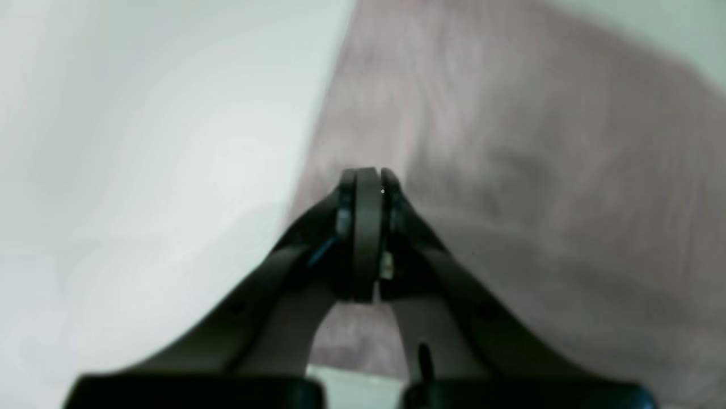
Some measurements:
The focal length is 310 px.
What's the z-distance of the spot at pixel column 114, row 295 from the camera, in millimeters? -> ~186 millimeters
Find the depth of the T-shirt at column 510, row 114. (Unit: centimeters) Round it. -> ~24 centimeters
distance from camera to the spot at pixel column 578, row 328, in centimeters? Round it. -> ~26 centimeters
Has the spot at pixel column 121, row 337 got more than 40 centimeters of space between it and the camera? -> no
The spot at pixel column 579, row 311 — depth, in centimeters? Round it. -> ~26 centimeters
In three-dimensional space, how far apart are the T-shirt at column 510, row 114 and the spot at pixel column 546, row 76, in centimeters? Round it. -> ~5 centimeters
